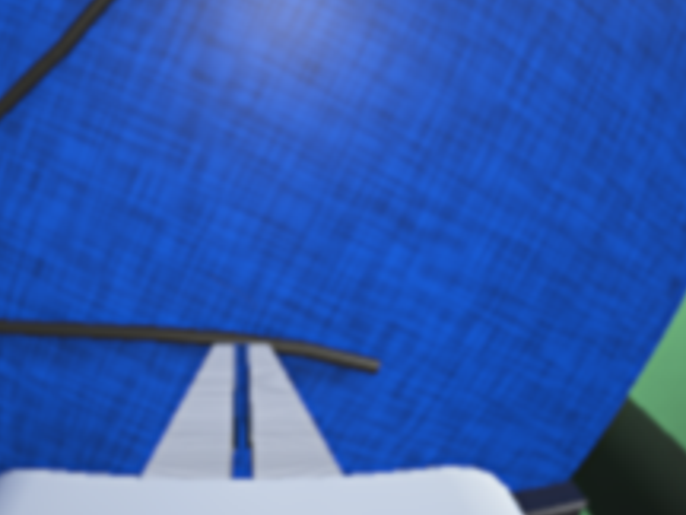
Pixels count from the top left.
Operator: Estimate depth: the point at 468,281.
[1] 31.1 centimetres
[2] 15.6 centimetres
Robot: 2
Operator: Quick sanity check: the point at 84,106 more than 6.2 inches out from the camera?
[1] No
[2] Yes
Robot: 1
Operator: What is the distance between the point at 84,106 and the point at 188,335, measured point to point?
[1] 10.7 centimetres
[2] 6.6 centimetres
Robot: 2
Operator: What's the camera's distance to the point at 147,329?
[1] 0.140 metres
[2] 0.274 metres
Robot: 1
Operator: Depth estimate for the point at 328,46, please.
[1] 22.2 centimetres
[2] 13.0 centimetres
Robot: 2
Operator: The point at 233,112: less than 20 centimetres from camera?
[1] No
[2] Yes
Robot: 2
